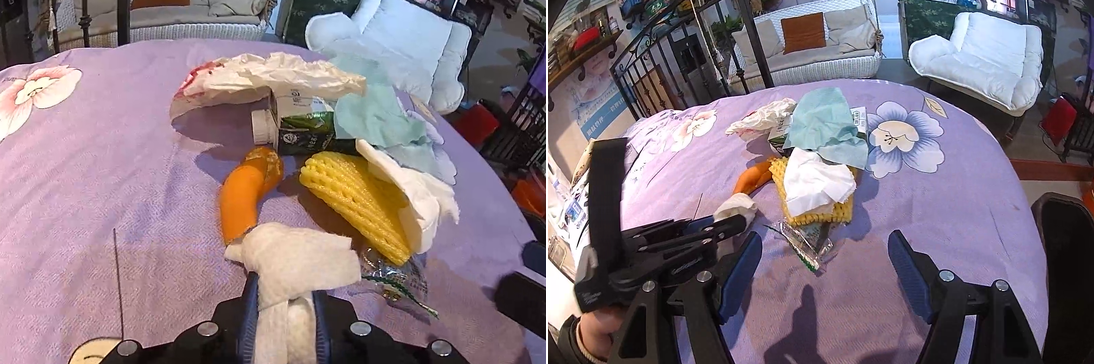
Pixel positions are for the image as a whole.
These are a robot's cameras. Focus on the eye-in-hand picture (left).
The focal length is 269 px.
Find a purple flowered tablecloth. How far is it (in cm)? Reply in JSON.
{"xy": [65, 187], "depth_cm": 13.8}
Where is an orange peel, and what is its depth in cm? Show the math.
Pixel: (246, 189)
Opposite edges: (223, 182), (259, 203)
Size in the image = sqrt((259 - 223)^2 + (203 - 182)^2) = 42 px
True size: about 2.5 cm
Distance from the camera = focal length * true size / size in the image = 269 * 2.5 / 42 = 16.0 cm
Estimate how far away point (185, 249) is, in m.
0.14
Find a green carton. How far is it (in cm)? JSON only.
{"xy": [305, 131], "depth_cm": 17.8}
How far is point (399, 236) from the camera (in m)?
0.14
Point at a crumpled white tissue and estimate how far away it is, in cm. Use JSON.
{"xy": [297, 261], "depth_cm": 11.4}
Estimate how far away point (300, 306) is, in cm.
10.6
